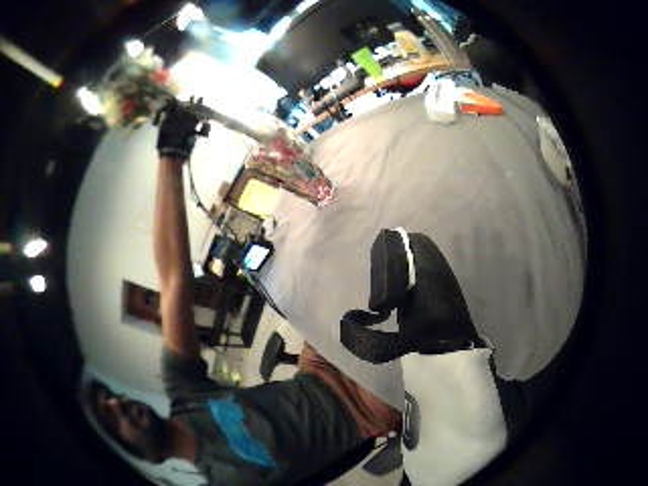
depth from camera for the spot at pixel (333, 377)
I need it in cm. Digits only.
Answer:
35.5
